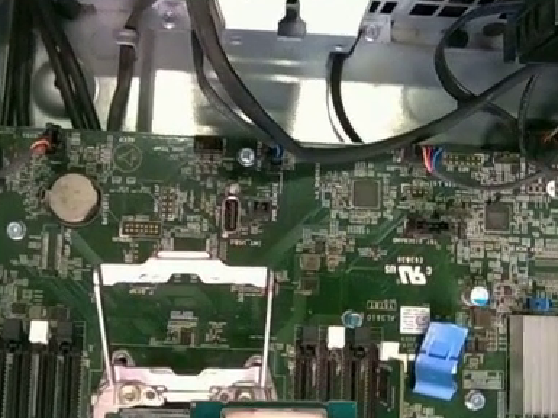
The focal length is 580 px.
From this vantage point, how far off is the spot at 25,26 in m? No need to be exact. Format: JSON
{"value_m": 0.26}
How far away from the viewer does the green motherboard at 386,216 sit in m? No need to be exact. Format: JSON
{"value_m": 0.25}
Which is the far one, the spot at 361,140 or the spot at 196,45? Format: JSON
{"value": "spot at 361,140"}
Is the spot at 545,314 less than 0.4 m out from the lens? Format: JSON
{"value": true}
